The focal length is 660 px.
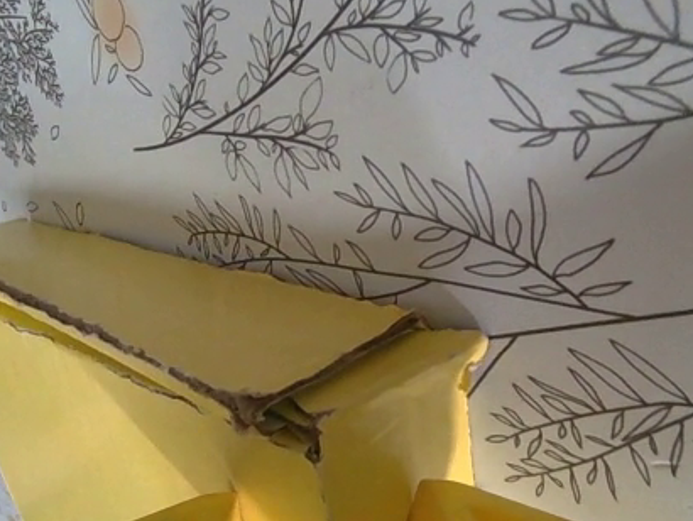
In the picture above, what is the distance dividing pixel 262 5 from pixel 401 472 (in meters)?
0.067

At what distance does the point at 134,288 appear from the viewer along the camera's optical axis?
0.117 meters

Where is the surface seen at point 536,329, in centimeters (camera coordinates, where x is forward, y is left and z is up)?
(8.4, -2.4, -0.9)

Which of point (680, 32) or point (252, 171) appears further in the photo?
point (252, 171)

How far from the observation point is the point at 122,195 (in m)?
0.139

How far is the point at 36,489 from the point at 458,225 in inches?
5.27

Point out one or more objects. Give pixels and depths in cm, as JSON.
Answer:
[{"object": "paper box", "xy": [185, 329], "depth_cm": 9.9}]

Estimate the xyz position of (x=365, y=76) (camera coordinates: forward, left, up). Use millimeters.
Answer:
(86, -2, 24)

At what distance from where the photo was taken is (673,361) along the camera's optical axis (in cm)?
7.4

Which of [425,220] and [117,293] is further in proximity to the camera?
[117,293]

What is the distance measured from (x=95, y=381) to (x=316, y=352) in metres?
0.043

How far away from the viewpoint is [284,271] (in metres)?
0.113

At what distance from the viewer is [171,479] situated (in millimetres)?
102

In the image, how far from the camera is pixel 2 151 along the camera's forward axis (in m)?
0.171

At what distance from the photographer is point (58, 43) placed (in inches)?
5.22

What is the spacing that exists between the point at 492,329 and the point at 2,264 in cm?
10.4

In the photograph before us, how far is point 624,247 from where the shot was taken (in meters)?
0.073
